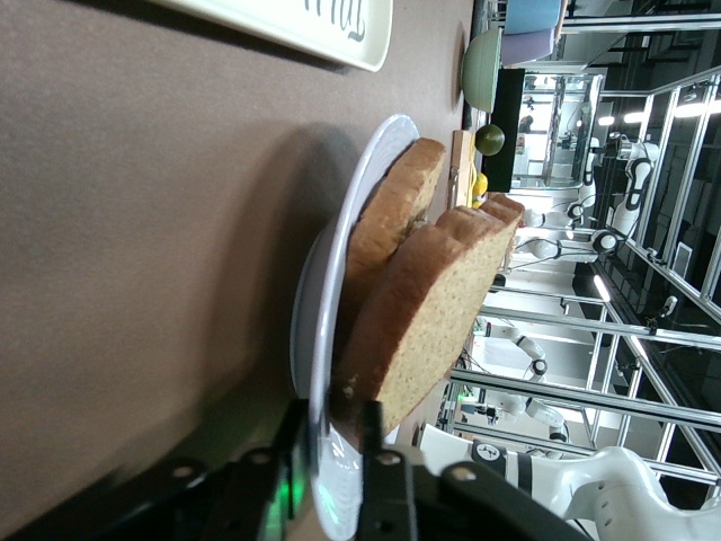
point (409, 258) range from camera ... 16.5 cm.
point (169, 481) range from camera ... 10.5 cm.
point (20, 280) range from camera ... 8.1 cm.
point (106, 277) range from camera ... 9.9 cm.
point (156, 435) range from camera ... 12.2 cm.
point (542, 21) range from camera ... 92.1 cm.
